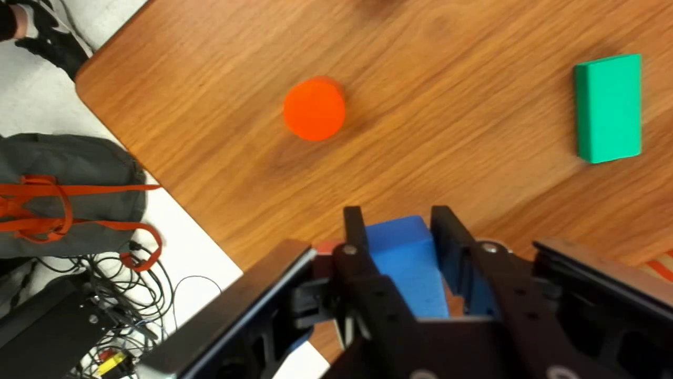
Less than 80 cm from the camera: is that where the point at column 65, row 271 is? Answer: No
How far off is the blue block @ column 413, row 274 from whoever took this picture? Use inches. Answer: 6.1
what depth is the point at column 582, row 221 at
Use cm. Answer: 26.7
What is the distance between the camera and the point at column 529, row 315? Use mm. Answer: 88
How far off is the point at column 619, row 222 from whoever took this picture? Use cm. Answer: 26.5
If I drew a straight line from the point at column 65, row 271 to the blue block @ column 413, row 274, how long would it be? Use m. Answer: 1.355
